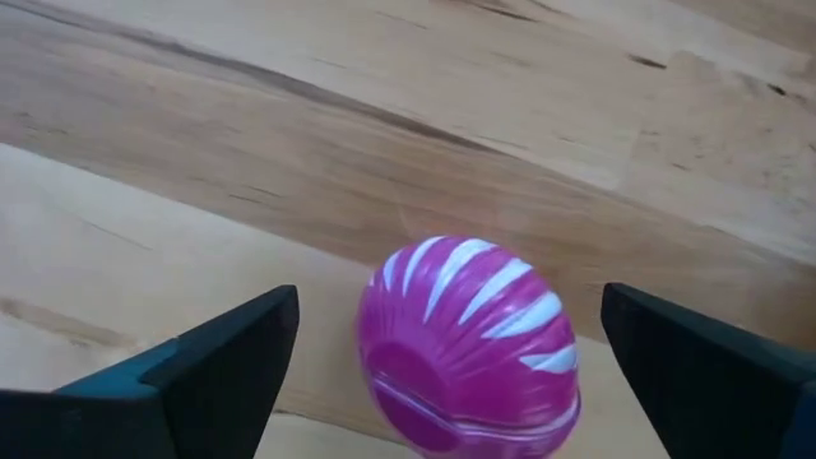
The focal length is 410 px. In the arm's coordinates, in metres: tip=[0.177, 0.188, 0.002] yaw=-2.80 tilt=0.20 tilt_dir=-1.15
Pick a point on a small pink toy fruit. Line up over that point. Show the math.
Small pink toy fruit: at (468, 356)
Going straight down, the gripper lands at: (455, 303)
Error right in the picture ≈ 0.000 m
Error up in the picture ≈ 0.000 m
Picture right, in the arm's axes = (cos(yaw), sin(yaw)) = (cos(-2.80), sin(-2.80)) = (-0.942, -0.335)
Picture up, in the arm's axes = (-sin(yaw), cos(yaw)) = (0.335, -0.942)
Move = error right × picture right + error up × picture up = 0.000 × (-0.942, -0.335) + 0.000 × (0.335, -0.942) = (0.000, 0.000) m
New position = tip + move = (0.177, 0.188) + (0.000, 0.000) = (0.177, 0.188) m
Distance to move = √(0.000² + 0.000²) = 0.000 m
Lined up before the move (within 0.02 m)? 0.000 < 0.02, so yes
